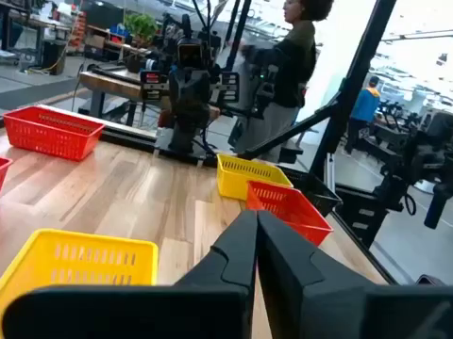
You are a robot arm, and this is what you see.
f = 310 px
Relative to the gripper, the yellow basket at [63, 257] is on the left.
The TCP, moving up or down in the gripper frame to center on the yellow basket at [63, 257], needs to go 12.9 cm down.
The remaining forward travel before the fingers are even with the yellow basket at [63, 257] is 15.9 cm.
